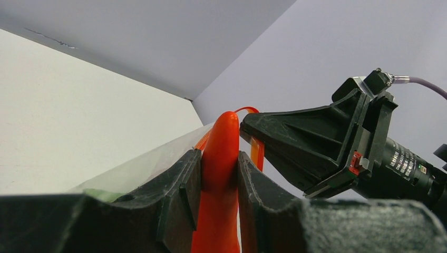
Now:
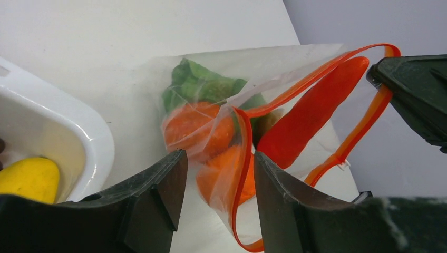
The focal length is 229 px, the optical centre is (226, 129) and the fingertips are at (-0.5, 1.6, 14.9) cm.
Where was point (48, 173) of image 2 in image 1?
out of view
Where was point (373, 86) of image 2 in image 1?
[247, 142]
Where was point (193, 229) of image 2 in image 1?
out of view
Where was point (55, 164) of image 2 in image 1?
out of view
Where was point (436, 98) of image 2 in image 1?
[295, 141]
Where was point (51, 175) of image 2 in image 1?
out of view
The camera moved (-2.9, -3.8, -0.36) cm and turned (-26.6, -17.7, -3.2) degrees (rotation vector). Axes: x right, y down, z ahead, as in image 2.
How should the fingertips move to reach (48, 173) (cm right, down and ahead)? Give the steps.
Same point in image 1: out of view, so can't triangulate
Depth by eye ~ 22.0 cm
Right of the camera ~ -17.3 cm
Down from the camera ~ 4.3 cm
Offset = (right, down, depth) - fingertips = (-17.3, 4.3, 22.0) - (-0.5, 1.6, 14.9) = (-16.8, 2.7, 7.1) cm
Would closing now pinch that exact spot? no
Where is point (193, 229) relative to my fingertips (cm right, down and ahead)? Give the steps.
Same point in image 1: out of view, so can't triangulate
Depth by eye ~ 34.3 cm
Right of the camera = (x - centre x) * depth / focal length = (193 - 226) * 34.3 / 229 = -4.9 cm
Down from the camera = (y - centre y) * depth / focal length = (229 - 129) * 34.3 / 229 = 15.0 cm
Offset = (right, down, depth) - fingertips = (-4.9, 15.0, 34.3) - (-0.5, 1.6, 14.9) = (-4.4, 13.4, 19.4) cm
Would closing now pinch that exact spot? no
